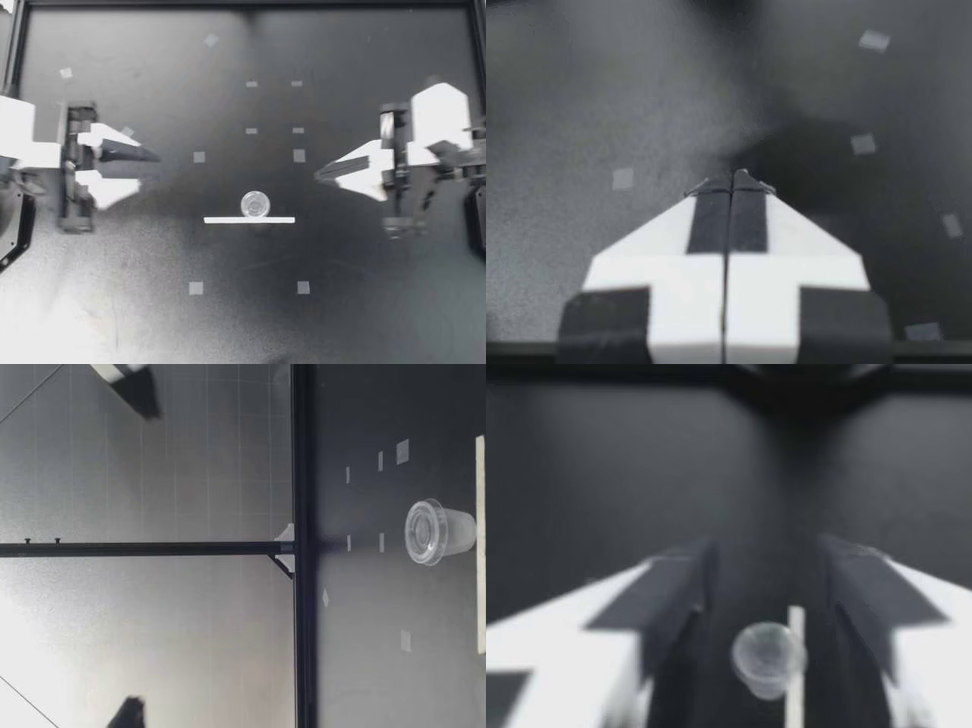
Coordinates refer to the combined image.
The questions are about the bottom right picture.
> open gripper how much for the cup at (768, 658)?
It's about 4.3 centimetres across.
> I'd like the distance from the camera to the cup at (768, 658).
Its depth is about 37.1 centimetres.
